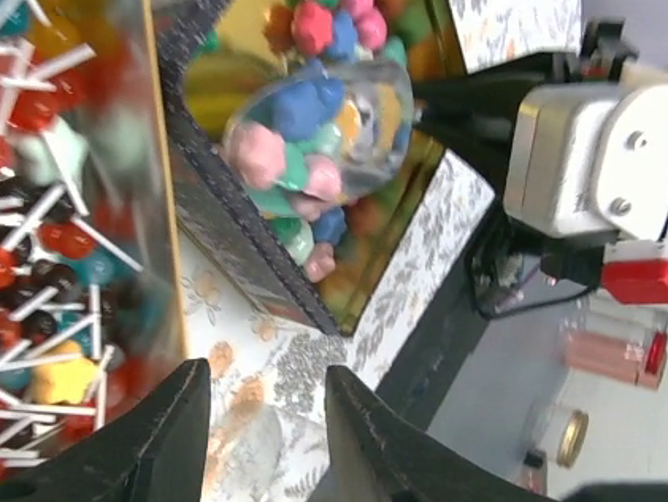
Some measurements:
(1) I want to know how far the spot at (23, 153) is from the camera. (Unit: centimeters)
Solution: roughly 19.2 cm
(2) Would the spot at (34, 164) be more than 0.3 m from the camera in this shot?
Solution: no
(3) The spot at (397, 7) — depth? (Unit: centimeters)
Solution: roughly 35.8 cm
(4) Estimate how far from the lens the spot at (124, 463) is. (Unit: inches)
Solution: roughly 3.1 in
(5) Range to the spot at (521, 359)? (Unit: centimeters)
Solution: roughly 79.9 cm
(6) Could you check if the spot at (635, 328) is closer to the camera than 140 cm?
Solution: yes
